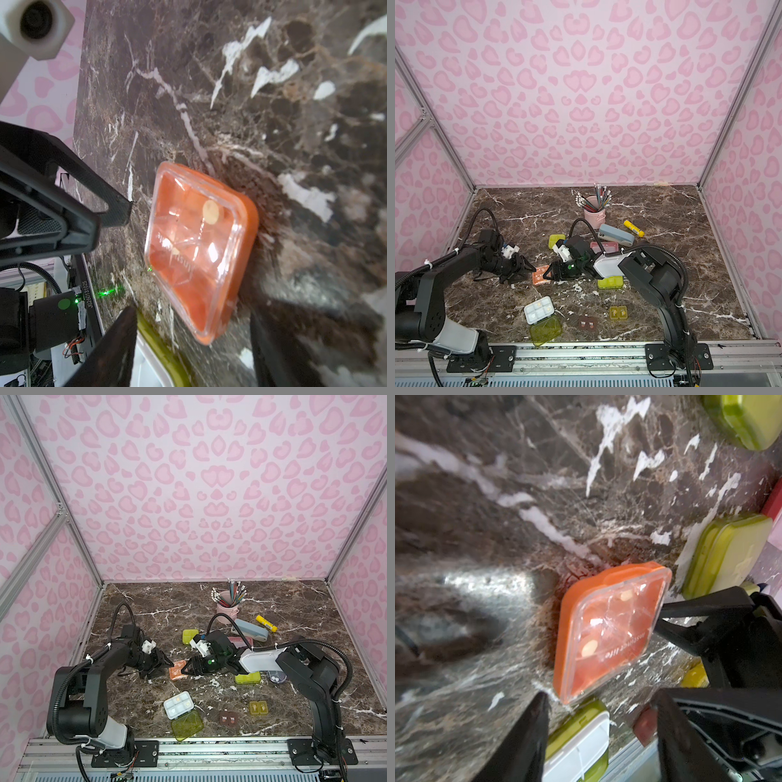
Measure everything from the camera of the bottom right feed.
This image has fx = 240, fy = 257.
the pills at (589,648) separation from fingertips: 0.028 meters
